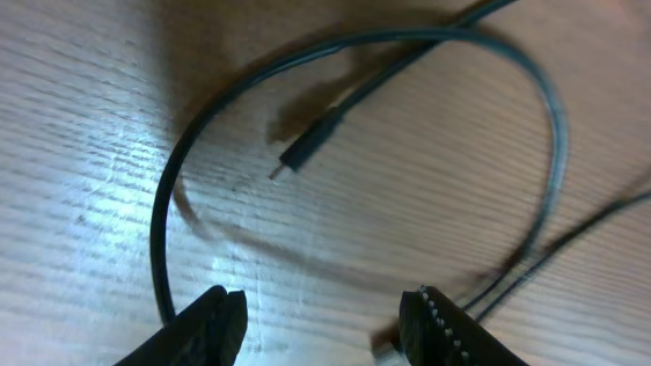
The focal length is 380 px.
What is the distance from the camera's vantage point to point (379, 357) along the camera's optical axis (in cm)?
19.8

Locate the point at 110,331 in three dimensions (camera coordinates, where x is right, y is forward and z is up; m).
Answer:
(-0.088, 0.153, -0.061)

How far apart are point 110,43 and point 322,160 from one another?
0.081 m

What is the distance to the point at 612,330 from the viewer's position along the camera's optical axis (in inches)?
9.72

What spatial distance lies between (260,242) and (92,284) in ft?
0.213

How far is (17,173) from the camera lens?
0.400 ft

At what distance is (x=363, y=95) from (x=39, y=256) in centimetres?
13.1

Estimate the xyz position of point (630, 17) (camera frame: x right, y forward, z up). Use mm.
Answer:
(132, 159, 71)

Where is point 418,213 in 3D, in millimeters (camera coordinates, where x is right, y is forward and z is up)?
(42, 170, -14)

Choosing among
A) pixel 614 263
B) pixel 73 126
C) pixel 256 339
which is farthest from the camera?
pixel 614 263

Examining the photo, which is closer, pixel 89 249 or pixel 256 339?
pixel 89 249

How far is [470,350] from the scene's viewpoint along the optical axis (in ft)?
0.207

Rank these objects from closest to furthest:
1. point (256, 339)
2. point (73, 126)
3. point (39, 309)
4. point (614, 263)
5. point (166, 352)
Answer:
1. point (166, 352)
2. point (73, 126)
3. point (39, 309)
4. point (256, 339)
5. point (614, 263)

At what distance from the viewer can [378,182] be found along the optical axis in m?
0.158

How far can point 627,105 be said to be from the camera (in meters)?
0.178

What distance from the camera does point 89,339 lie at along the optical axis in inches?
5.98

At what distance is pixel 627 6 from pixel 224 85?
170 mm

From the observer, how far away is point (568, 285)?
21.8cm

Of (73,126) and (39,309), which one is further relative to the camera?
(39,309)

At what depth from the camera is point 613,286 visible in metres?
0.229

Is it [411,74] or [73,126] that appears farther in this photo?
[411,74]

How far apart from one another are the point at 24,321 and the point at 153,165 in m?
0.080

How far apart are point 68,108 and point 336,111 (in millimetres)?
88
